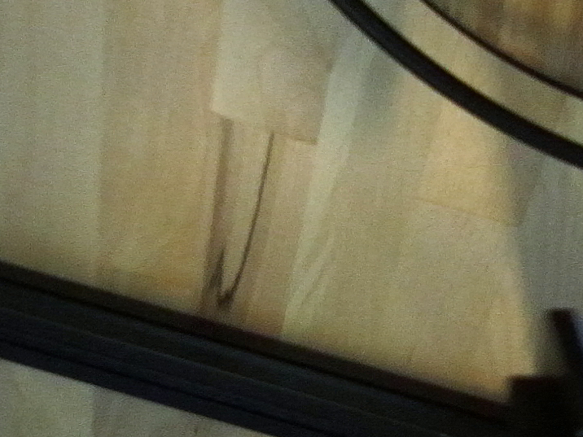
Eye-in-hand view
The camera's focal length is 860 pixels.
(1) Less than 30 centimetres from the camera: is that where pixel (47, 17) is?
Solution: yes
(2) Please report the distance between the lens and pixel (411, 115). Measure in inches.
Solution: 8.3 inches
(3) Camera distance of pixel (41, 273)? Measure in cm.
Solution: 26.8 centimetres
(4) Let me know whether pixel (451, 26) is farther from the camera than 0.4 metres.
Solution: no
